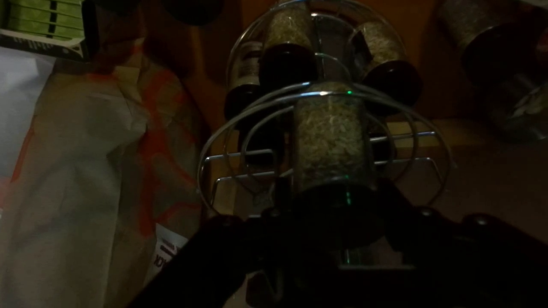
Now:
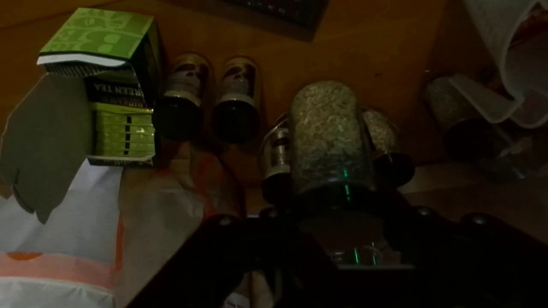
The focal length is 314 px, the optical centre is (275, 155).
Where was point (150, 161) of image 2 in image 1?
[79, 48]
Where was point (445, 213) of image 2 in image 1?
[445, 174]
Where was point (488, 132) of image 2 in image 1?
[521, 48]
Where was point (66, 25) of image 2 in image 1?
out of view
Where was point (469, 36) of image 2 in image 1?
out of view
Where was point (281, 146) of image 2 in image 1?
[254, 58]
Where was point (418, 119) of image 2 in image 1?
[426, 54]
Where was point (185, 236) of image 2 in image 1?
[113, 149]
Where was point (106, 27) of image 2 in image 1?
out of view
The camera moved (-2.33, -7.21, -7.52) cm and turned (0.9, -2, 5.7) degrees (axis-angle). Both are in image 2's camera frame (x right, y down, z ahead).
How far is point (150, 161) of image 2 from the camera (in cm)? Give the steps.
Same point in image 1: (79, 48)
Lens distortion: small
Without the rotation = (79, 48) rotated by (-0.9, 2, -5.7) degrees = (86, 75)
Parallax in y = 75 - 161 = -86 px
Pixels from centre = 75 - 155 = -80 px
Depth = (focal length * move down - pixels from centre * move ahead) / parallax = (314 * (-7.21) - (-80) * (-7.52)) / (-86) = (-2263.94 - 601.6) / (-86) = -2865.54 / (-86) = 33.3 cm
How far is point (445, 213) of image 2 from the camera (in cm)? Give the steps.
Same point in image 1: (445, 174)
Lens distortion: small
Without the rotation = (445, 174) rotated by (-0.9, 2, -5.7) degrees = (461, 161)
Parallax in y = 161 - 213 = -52 px
Pixels from centre = 161 - 155 = 6 px
Depth = (focal length * move down - pixels from centre * move ahead) / parallax = (314 * (-7.21) - 6 * (-7.52)) / (-52) = (-2263.94 - (-45.12)) / (-52) = -2218.82 / (-52) = 42.7 cm
